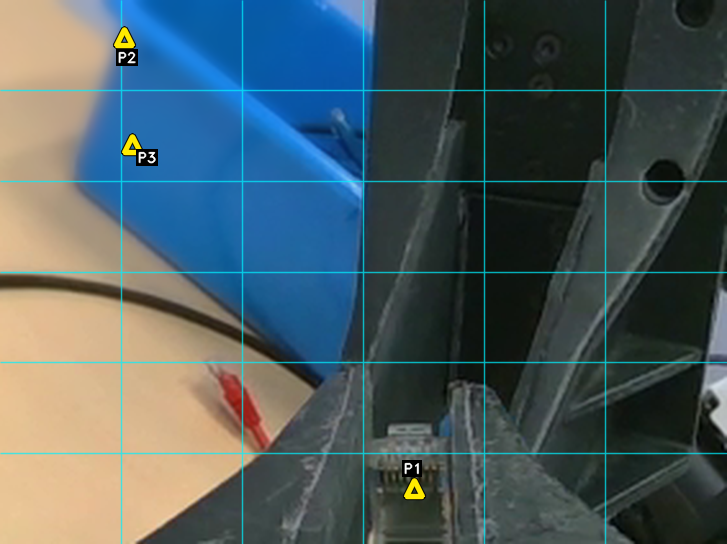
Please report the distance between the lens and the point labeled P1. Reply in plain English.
I'd say 0.140 m.
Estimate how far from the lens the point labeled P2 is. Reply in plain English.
0.577 m from the camera.
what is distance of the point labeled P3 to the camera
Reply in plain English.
Around 0.605 m.
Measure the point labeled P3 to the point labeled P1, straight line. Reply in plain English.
Somewhere around 0.497 m.
